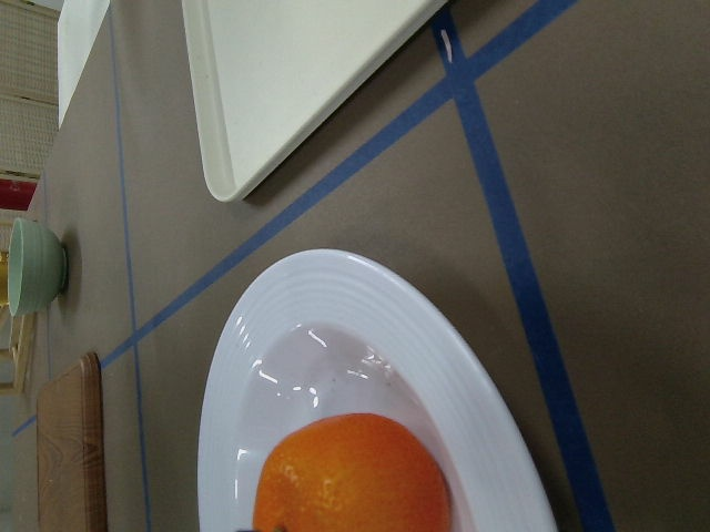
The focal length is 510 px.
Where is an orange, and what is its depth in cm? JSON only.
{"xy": [351, 471], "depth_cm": 16.3}
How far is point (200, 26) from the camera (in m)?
0.374
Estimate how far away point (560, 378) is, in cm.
16.2
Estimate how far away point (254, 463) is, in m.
0.248
